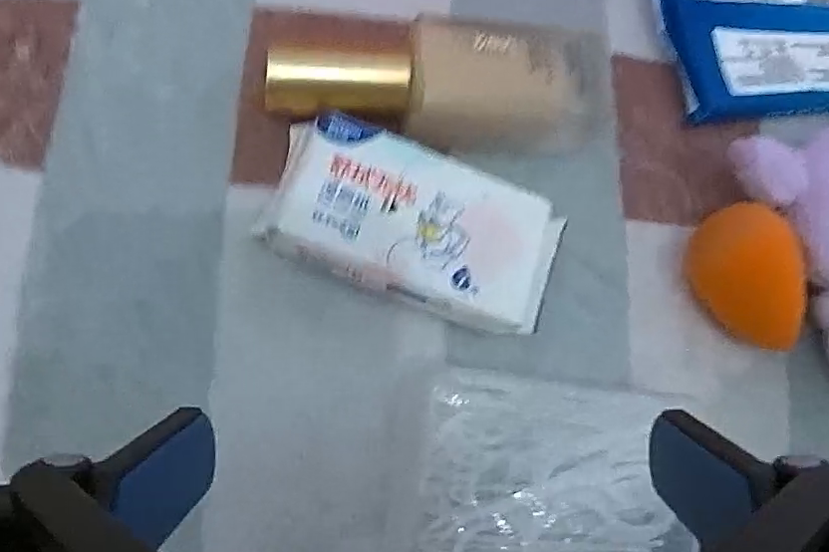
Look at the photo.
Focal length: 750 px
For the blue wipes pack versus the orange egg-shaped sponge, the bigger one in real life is the blue wipes pack.
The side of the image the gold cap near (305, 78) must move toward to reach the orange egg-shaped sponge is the right.
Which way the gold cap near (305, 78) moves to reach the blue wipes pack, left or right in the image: right.
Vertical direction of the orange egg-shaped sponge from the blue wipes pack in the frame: down
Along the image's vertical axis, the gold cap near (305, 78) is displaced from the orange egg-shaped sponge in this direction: up.
